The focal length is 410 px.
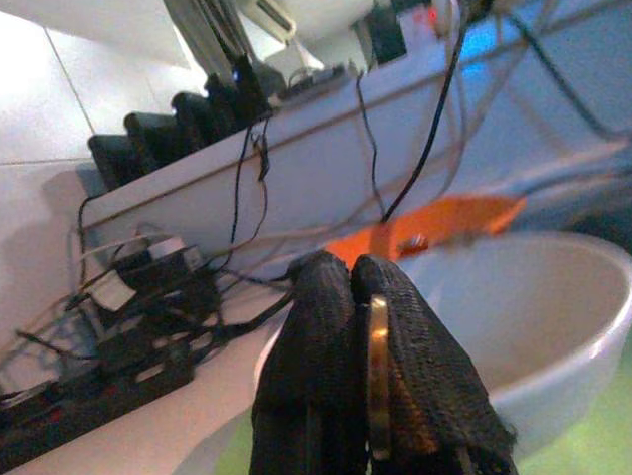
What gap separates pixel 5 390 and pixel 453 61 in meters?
0.679

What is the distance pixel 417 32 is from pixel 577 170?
0.914 ft

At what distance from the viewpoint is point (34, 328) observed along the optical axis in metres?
0.567

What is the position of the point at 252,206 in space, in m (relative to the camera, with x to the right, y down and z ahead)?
(-0.097, -0.047, 0.618)

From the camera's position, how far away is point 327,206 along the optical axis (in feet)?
1.917

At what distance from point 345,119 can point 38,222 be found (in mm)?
507

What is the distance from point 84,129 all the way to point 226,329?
0.561 metres

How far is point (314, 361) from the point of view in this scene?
0.062 m

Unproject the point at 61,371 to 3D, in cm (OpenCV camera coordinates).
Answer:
(-36.4, 19.1, 57.7)

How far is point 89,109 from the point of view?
0.820m

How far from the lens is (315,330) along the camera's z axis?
0.066 m

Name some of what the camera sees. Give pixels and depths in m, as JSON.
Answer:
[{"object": "thin brass-coloured spoon handle", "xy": [377, 368], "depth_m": 0.060}]

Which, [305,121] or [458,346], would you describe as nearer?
[458,346]

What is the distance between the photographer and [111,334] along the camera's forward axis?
15.57 inches

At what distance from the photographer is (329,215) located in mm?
587

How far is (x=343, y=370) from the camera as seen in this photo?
6.2 cm

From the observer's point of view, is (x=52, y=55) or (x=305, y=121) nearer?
(x=305, y=121)

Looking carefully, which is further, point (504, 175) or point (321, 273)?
point (504, 175)
